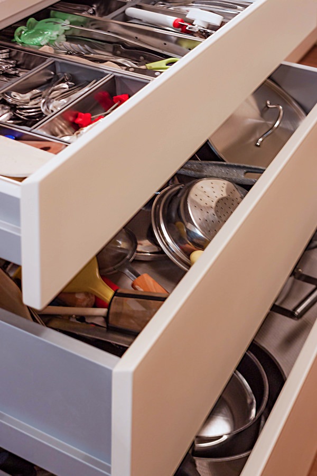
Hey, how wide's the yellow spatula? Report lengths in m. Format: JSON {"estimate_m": 0.08}
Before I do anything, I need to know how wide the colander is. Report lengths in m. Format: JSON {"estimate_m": 0.19}
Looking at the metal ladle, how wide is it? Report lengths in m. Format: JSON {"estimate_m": 0.09}
